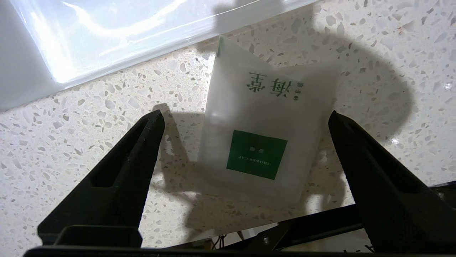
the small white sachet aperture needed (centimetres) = 6.8
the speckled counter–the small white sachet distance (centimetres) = 11.9
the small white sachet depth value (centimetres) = 12.9
